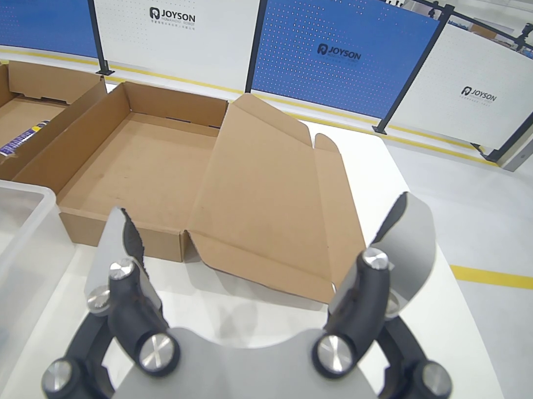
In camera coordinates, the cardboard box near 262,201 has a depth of 34 cm.
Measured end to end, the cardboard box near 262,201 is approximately 48 cm.
